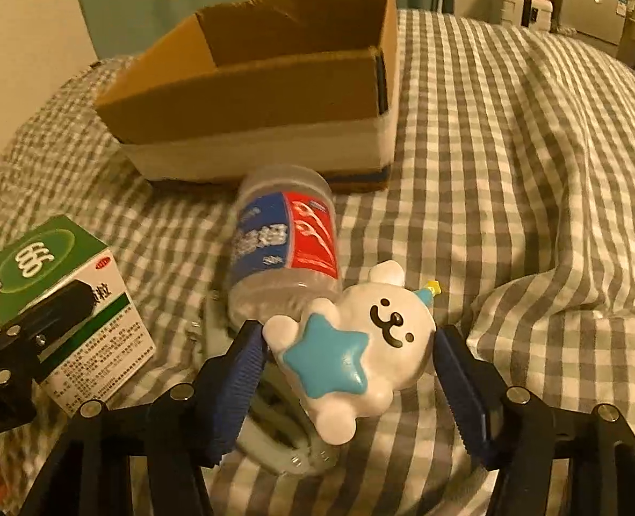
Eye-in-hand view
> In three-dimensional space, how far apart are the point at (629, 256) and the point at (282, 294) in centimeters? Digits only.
21.5
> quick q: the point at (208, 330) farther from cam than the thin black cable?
not found
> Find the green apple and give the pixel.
no green apple in view
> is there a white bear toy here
yes
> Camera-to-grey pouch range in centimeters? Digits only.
not visible
